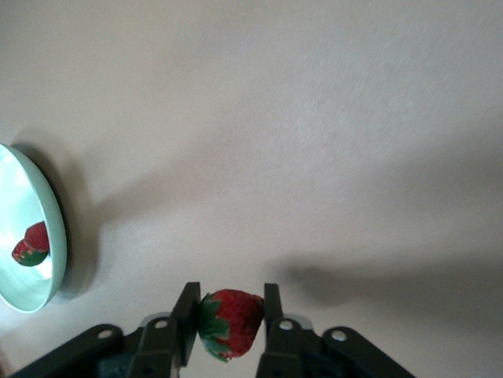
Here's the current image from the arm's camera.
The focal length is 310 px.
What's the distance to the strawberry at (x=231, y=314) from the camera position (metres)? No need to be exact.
That's 0.14m.
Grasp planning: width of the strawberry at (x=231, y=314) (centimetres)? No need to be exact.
roughly 3cm
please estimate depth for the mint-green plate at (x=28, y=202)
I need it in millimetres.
Its depth is about 334mm.
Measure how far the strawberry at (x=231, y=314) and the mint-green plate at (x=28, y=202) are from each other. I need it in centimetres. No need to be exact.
I'd say 31cm.
